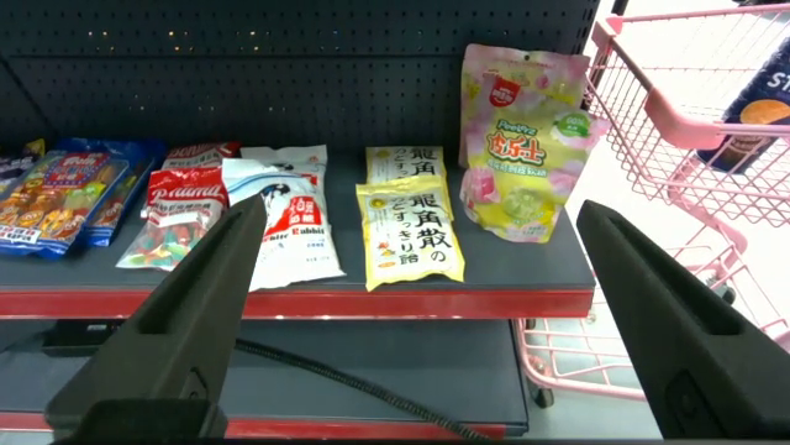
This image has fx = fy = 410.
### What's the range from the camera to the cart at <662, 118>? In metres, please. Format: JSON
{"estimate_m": 0.423}

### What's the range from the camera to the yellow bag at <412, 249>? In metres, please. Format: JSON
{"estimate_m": 0.528}

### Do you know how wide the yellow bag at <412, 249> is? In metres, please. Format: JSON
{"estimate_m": 0.121}

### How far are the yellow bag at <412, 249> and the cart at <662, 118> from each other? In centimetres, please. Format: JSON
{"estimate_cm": 31.0}

